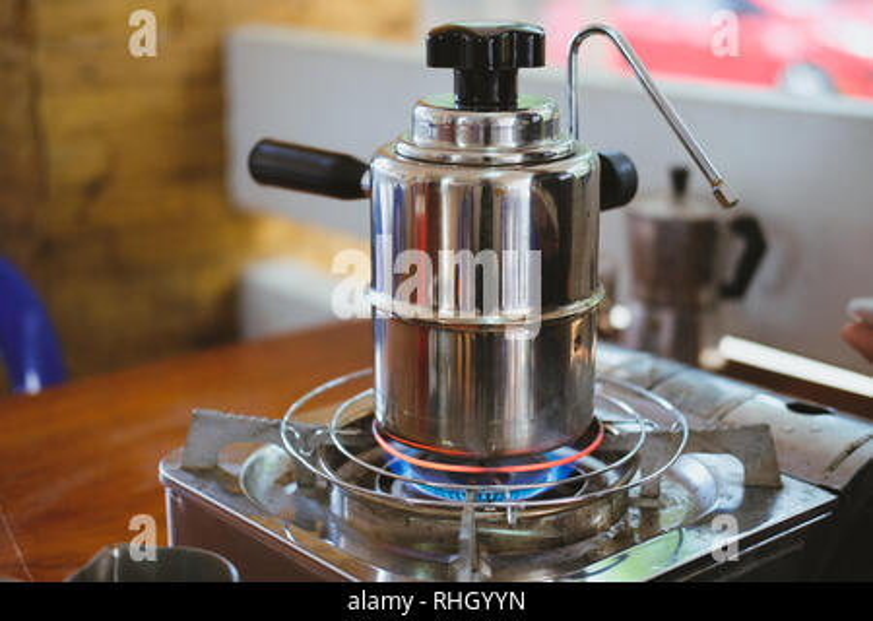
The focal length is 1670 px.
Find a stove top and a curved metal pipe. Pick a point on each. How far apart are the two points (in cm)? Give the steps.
Stove top: pixel (493, 509), depth: about 76.4 cm
Curved metal pipe: pixel (656, 99), depth: about 78.7 cm
Gap across the image: about 20.5 cm
Depth gap = 78.7 - 76.4 = 2.3 cm
Total distance = sqrt(gap across the image^2 + depth gap^2) = sqrt(20.5^2 + 2.3^2) = 20.6 cm
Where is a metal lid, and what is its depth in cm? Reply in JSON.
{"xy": [485, 132], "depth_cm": 75.1}
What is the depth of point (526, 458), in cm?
78.8
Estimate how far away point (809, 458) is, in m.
0.851
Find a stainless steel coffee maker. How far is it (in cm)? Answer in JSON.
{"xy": [484, 245], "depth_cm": 74.4}
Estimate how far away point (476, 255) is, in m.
0.746
